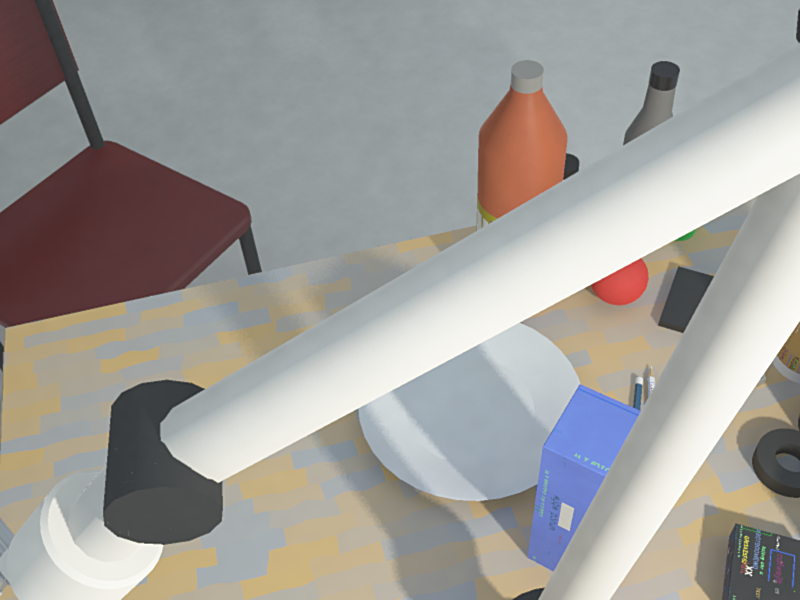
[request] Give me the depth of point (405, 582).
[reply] 84.9cm
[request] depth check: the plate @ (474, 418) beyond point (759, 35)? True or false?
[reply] false
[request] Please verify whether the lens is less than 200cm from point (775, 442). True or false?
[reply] true
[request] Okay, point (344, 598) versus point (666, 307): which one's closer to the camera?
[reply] point (344, 598)
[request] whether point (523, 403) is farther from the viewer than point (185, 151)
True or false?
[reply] false
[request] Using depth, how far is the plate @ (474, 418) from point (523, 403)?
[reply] 5.6cm
